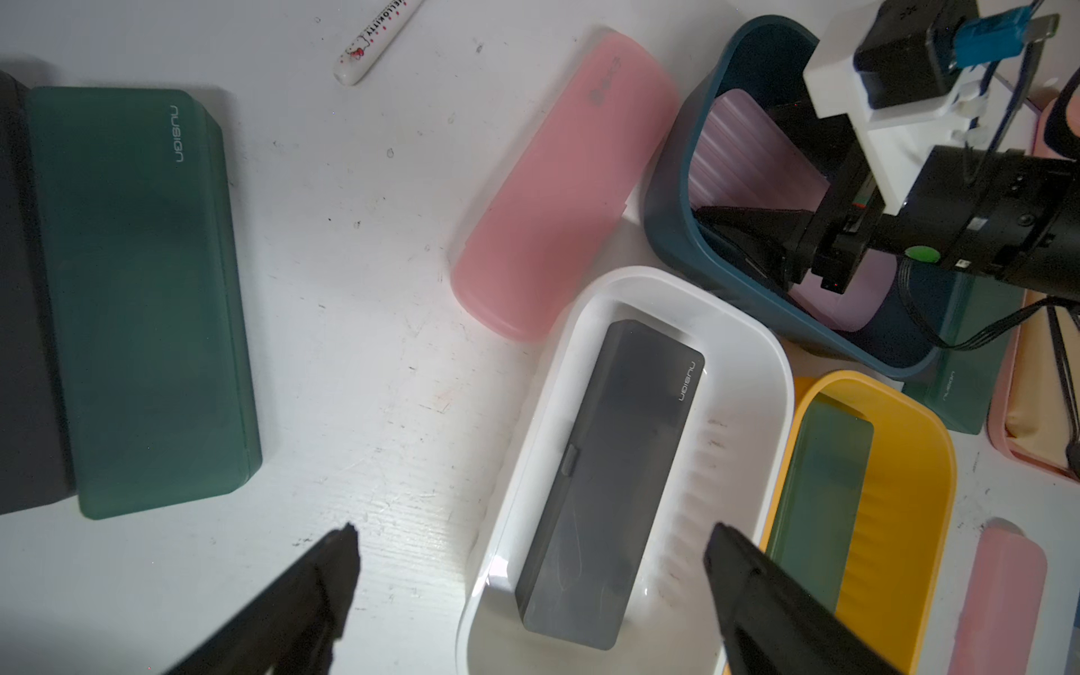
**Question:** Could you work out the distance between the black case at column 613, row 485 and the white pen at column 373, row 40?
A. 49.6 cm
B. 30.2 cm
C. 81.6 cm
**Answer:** B

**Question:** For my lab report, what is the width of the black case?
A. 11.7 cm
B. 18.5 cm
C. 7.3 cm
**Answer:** C

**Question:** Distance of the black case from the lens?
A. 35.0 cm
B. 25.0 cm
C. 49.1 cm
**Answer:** B

